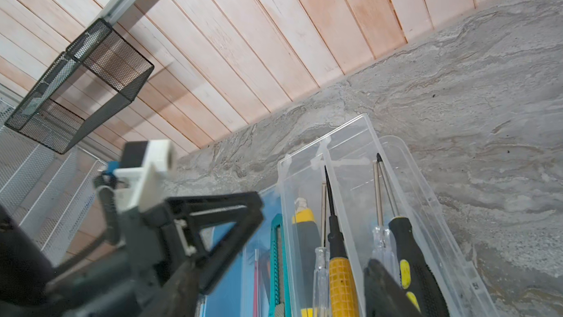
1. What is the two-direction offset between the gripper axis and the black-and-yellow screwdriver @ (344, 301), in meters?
Move 0.057 meters to the right and 0.130 meters down.
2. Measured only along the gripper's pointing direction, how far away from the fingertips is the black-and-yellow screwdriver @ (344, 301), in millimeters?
The black-and-yellow screwdriver @ (344, 301): 71 millimeters.
